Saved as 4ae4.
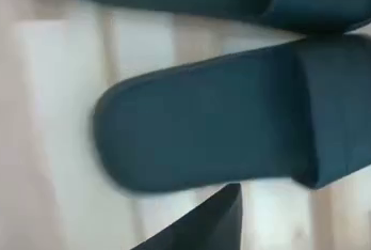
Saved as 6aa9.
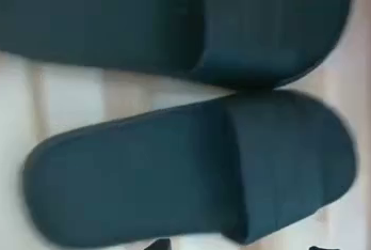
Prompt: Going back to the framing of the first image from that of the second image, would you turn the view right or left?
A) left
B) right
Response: A) left

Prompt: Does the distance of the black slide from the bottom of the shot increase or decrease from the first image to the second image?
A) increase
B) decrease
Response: B) decrease

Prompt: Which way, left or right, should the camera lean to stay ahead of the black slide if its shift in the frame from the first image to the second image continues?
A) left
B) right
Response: A) left

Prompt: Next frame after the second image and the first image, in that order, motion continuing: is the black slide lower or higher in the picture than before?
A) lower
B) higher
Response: B) higher

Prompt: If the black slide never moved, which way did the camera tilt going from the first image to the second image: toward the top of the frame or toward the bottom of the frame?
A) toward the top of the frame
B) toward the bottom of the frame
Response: A) toward the top of the frame

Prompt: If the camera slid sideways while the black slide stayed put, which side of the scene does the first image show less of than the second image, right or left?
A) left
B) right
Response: B) right

